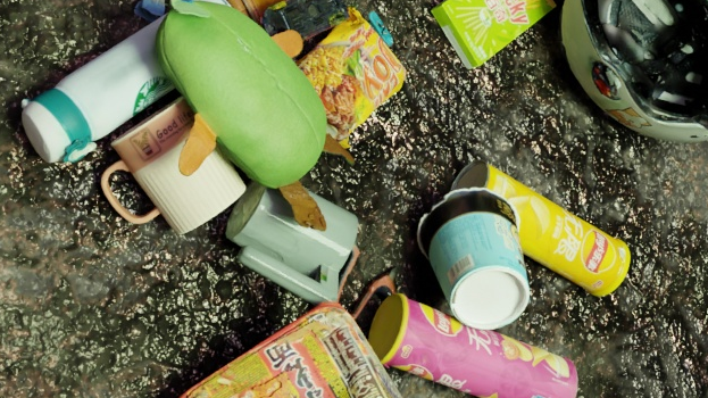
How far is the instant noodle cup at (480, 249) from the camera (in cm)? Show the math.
Edges: (449, 192), (511, 323)
Real span across the line of sight ≈ 14.8 cm
Apparent span = √((511 - 449)² + (323 - 192)²) = 145 px
Focal length ≈ 1040 px
Depth = focal length · real span / apparent span = 1040 · 14.8 / 145 = 106.2 cm
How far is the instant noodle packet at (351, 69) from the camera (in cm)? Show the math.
Edges: (397, 58), (327, 131)
Real span across the line of sight ≈ 10.8 cm
Apparent span = √((397 - 327)² + (131 - 58)²) = 101 px
Depth = focal length · real span / apparent span = 1040 · 10.8 / 101 = 111.2 cm
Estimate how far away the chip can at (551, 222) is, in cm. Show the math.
Edges: (456, 178), (624, 278)
Real span across the line of sight ≈ 22.0 cm
Apparent span = √((624 - 456)² + (278 - 178)²) = 196 px
Depth = focal length · real span / apparent span = 1040 · 22.0 / 196 = 116.7 cm
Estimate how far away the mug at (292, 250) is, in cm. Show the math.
Edges: (232, 208), (346, 265)
Real span across the line of sight ≈ 12.2 cm
Apparent span = √((346 - 232)² + (265 - 208)²) = 127 px
Depth = focal length · real span / apparent span = 1040 · 12.2 / 127 = 99.9 cm
